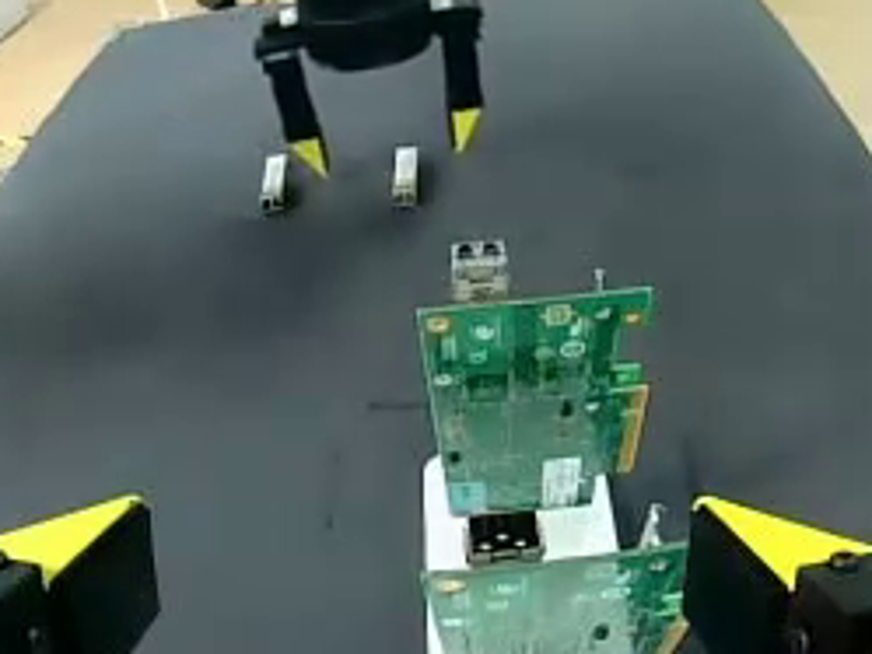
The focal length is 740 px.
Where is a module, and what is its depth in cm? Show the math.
Location: (537, 400)
Opposite edges: (433, 413), (645, 394)
Apparent size = √((645 − 433)² + (413 − 394)²) = 213 px
True size ≈ 6.7 cm
Distance from the camera = focal length × true size ÷ apparent size = 740 × 6.7 ÷ 213 = 23.3 cm
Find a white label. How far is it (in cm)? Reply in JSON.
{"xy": [558, 477], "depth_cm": 25.6}
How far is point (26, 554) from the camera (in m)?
0.07
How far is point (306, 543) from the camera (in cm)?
29.9
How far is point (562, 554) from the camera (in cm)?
27.9
